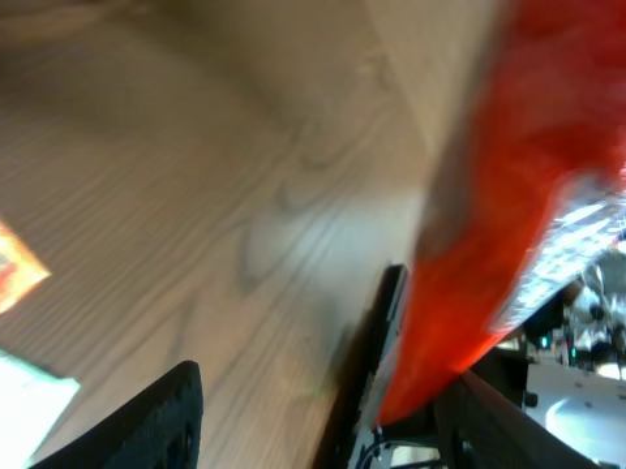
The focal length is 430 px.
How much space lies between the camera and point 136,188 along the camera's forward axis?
28.6 centimetres

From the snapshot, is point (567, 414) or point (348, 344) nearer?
point (567, 414)

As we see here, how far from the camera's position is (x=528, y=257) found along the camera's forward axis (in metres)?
0.074

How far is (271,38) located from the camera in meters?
0.462

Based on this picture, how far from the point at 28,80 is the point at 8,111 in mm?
25

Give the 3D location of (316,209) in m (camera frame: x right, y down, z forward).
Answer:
(0.004, -0.028, 0.463)

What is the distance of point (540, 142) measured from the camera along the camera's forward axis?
0.235 feet

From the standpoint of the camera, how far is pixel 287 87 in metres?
0.468

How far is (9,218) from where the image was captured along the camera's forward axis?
0.221 meters

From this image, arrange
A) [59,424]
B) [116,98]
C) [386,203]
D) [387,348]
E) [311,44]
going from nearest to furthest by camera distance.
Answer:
[59,424], [116,98], [387,348], [311,44], [386,203]

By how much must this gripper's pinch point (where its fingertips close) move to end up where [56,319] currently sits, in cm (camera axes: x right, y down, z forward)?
(-13.9, 1.3, 13.4)

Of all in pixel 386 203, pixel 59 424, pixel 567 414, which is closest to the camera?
pixel 59 424

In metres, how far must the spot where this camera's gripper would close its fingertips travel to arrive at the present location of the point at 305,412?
0.311

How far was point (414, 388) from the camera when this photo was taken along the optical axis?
0.088 m

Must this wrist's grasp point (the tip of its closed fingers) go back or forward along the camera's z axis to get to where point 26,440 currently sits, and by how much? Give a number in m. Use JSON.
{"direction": "forward", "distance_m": 0.096}

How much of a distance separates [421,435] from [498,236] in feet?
1.138

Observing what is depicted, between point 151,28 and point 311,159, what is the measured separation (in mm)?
207

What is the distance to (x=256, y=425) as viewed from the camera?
32.9 centimetres

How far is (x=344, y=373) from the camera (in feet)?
1.452

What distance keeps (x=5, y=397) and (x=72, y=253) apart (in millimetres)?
85

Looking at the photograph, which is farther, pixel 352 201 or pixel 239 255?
pixel 352 201

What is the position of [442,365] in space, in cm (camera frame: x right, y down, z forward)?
(2.6, 2.6, 8.4)

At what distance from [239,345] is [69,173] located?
0.171 metres

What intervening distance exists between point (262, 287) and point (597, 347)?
5.651 feet

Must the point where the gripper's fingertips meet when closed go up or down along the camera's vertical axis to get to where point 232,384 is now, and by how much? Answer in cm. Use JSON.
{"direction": "down", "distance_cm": 7.9}

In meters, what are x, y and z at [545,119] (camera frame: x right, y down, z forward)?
(0.040, -0.020, 0.071)

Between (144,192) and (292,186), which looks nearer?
(144,192)
